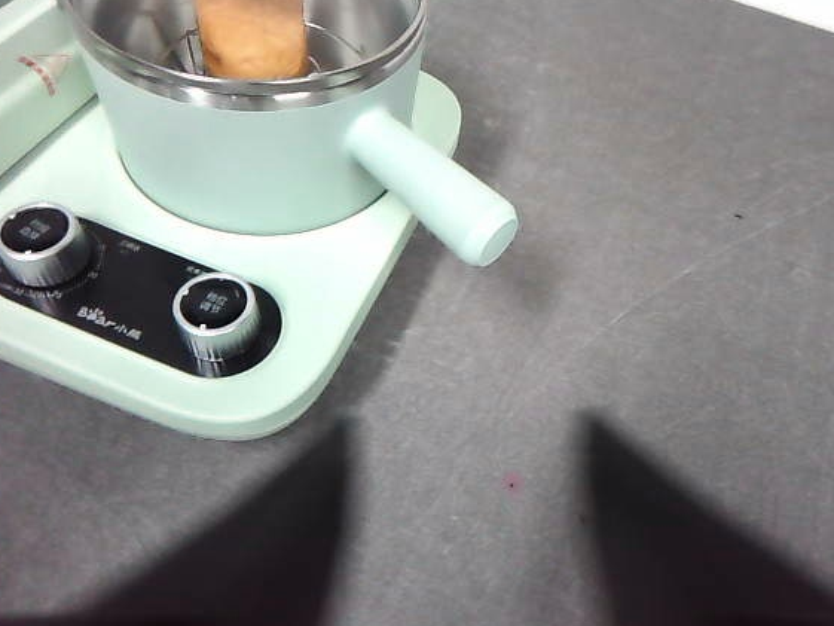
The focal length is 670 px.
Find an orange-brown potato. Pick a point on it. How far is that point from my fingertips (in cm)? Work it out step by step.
Where the fingertips would meet: pixel (470, 435), depth ~ 12.3 cm
Orange-brown potato: pixel (250, 27), depth ~ 30.2 cm
Forward = object depth - fingertip depth = 30.2 - 12.3 = 17.9 cm
Right of the fingertips ~ -9.7 cm
Down from the fingertips ~ -14.1 cm
Total distance = sqrt(forward**2 + right**2 + down**2) = sqrt(17.9**2 + (-9.7)**2 + (-14.1)**2) = 24.8 cm
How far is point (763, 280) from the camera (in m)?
0.438
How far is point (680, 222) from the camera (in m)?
0.458
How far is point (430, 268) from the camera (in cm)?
40.5
